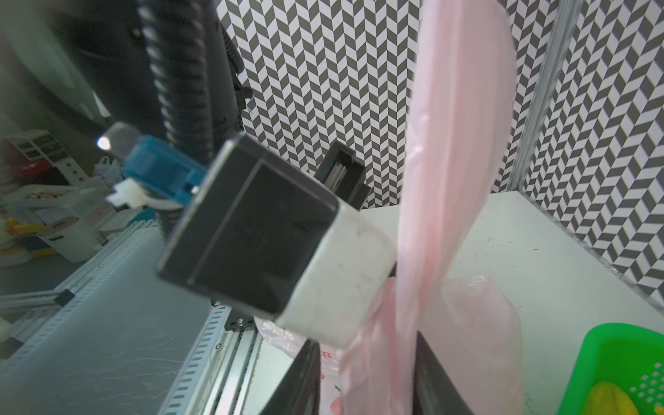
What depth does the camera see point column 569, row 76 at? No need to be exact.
About 21 inches from the camera.
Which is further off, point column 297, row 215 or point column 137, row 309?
I think point column 137, row 309.
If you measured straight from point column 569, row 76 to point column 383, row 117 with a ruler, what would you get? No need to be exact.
Best guess: 17 inches.
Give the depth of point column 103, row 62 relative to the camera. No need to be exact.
Point column 103, row 62 sits about 3 inches away.
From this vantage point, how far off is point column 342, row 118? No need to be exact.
Looks like 25 inches.
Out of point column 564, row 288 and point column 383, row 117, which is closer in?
Point column 564, row 288, it seems.
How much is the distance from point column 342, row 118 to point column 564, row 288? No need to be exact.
I get 24 inches.
